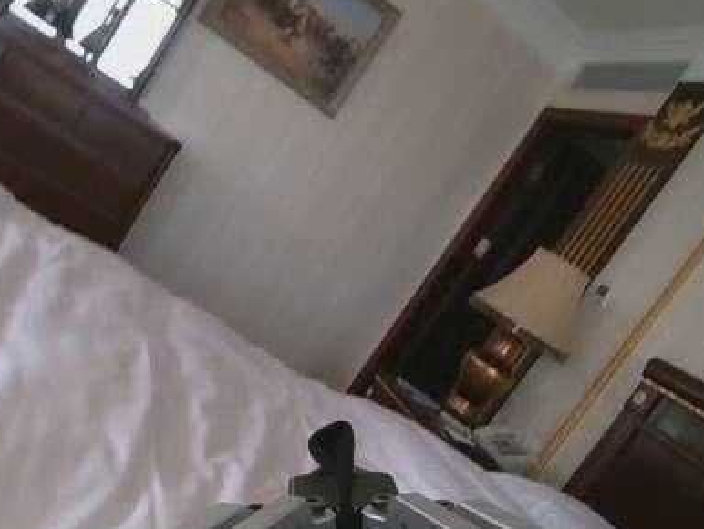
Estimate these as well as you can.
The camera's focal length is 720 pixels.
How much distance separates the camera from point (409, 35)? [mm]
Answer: Roughly 3655 mm.
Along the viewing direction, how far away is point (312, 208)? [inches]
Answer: About 146.4 in.
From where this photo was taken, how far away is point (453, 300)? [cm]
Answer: Somewhere near 390.6 cm.
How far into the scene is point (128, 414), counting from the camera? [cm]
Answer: 87.6 cm from the camera.
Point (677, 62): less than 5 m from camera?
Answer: yes
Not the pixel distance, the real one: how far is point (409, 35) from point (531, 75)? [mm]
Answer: About 716 mm, straight-line.
